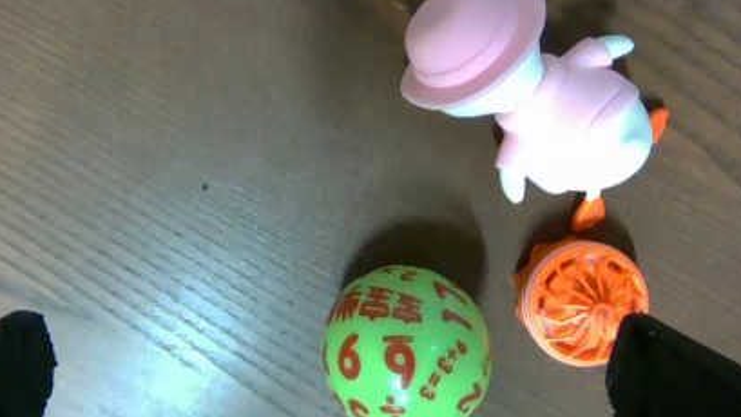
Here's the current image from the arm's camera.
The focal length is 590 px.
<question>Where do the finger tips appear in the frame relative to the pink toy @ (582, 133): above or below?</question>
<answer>The finger tips appear below the pink toy @ (582, 133) in the frame.</answer>
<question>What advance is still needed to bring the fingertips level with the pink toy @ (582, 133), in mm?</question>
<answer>I'd say 130 mm.</answer>
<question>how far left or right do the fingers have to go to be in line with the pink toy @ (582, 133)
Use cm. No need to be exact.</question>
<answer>Probably 10 cm to the right.</answer>
